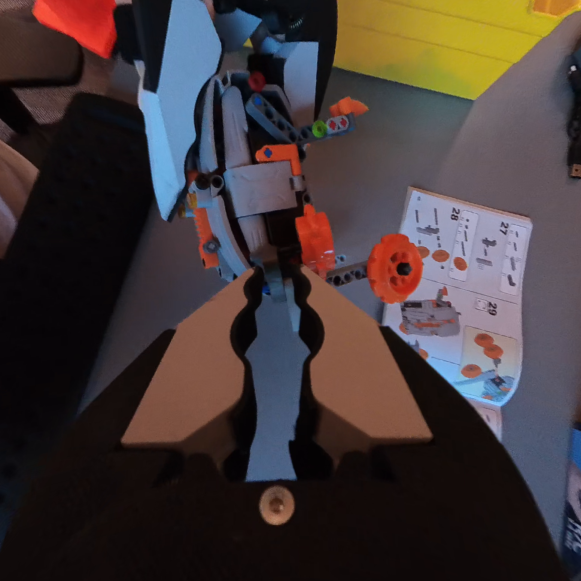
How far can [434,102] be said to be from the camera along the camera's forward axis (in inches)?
12.64

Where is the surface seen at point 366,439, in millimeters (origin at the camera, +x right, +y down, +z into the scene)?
(16, 32, 64)

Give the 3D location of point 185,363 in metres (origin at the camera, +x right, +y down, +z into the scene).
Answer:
(-0.029, 0.020, 0.082)

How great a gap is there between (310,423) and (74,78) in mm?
548

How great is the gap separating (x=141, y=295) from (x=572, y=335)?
0.407 meters

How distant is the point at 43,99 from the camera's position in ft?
3.449

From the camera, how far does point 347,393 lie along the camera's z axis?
7.4cm

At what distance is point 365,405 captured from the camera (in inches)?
2.80

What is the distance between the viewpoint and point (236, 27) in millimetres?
164

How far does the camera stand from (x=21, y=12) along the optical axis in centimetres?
108.1

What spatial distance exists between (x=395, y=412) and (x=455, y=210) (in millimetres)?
290

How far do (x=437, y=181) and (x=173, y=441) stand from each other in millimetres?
330

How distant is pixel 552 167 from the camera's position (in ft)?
1.044

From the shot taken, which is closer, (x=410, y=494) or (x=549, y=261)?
(x=410, y=494)

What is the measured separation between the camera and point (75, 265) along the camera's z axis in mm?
253

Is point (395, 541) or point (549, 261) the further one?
point (549, 261)

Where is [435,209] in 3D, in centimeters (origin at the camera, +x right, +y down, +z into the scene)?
(14.1, -7.8, 30.1)

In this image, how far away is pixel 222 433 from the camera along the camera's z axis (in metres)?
0.068

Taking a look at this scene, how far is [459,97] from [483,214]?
129mm

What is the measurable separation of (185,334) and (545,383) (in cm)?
33.9
